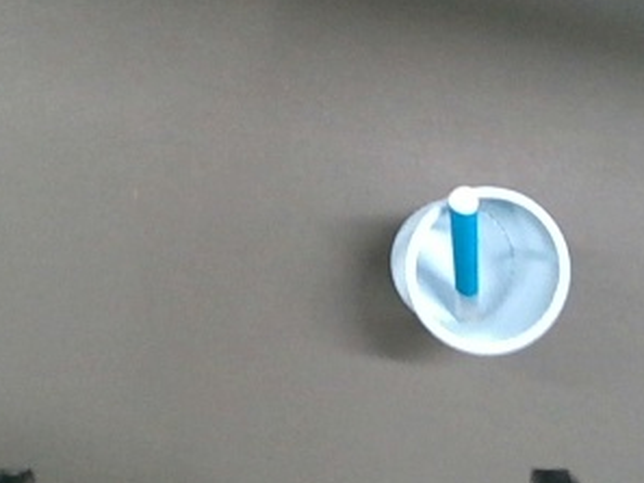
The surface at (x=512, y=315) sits 0.50 metres from the camera.
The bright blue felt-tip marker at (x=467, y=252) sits 0.46 metres from the camera.
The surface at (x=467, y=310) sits 0.53 metres from the camera.
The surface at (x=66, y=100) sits 0.53 metres from the camera.
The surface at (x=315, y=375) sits 0.54 metres from the camera.
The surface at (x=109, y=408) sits 0.54 metres from the camera.
